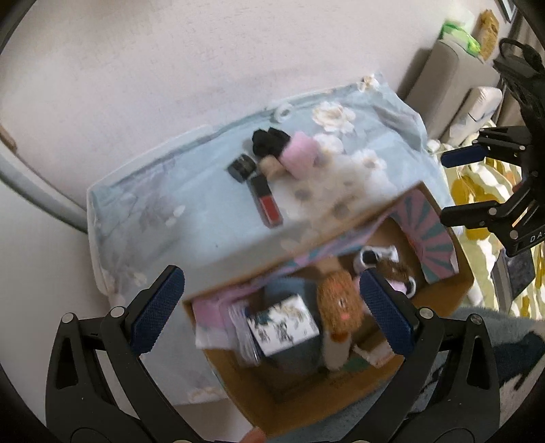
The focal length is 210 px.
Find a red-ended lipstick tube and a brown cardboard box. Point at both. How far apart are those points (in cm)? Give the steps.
Red-ended lipstick tube: at (271, 216), depth ≈ 30.8 cm
Brown cardboard box: at (256, 391), depth ≈ 18.7 cm
Offset in the image plane ≈ 21.3 cm
Depth offset = 30.8 − 18.7 = 12.1 cm
Straight-line distance = √(offset in the image plane² + depth offset²) = √(21.3² + 12.1²) = 24.5 cm
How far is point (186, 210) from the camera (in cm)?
32.4
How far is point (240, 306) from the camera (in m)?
0.238
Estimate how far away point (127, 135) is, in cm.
25.3
